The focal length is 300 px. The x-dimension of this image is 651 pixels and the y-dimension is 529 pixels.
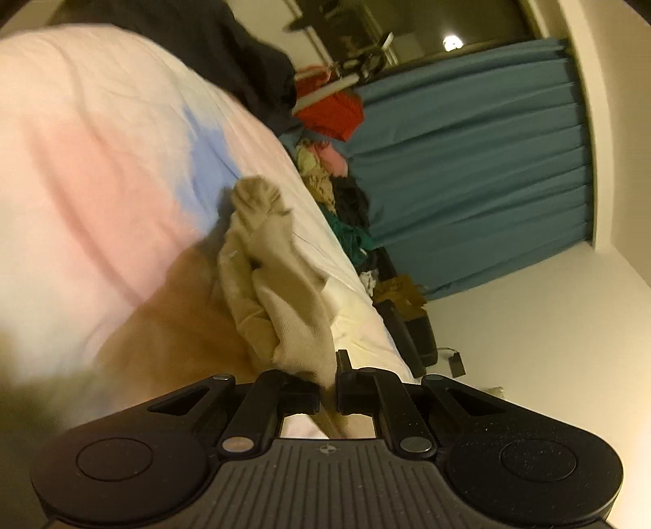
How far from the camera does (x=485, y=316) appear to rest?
78.18 inches

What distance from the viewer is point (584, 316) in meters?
1.512

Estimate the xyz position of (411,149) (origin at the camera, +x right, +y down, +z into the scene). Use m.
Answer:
(0.474, -0.756, 1.589)

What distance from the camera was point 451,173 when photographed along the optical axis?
1679mm

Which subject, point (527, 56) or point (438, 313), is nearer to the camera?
point (527, 56)

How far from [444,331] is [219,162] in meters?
2.047

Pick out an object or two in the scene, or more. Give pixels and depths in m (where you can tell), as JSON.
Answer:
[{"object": "tan garment", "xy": [281, 301]}, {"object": "bed", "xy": [102, 163], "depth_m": 0.200}]

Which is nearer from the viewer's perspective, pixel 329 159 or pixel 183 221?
pixel 183 221

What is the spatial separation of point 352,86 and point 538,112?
4.114 feet

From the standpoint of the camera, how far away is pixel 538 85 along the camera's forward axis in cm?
123.8

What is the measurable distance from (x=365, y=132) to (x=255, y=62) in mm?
1200

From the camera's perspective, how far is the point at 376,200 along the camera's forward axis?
181.2cm

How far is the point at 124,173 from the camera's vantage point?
0.226m

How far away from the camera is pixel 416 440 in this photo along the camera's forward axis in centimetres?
6.1

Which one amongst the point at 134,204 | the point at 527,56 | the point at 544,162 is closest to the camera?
the point at 134,204

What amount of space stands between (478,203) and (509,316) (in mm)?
832

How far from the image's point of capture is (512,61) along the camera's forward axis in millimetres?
1186

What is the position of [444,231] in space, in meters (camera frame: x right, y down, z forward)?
(0.788, -0.328, 1.957)
